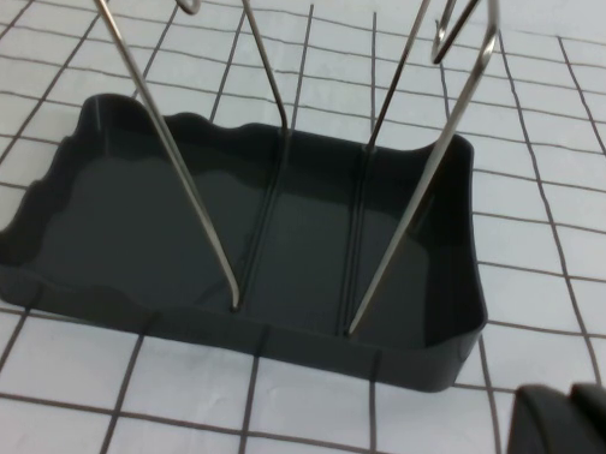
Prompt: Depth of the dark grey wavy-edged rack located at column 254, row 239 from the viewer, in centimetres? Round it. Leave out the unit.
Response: 38

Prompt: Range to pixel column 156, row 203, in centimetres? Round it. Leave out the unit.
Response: 39

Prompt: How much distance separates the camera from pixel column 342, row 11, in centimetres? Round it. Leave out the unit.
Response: 59

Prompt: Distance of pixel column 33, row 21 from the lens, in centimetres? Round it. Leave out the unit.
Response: 51

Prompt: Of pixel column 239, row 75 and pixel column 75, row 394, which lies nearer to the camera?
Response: pixel column 75, row 394

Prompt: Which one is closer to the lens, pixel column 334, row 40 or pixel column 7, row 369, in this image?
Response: pixel column 7, row 369

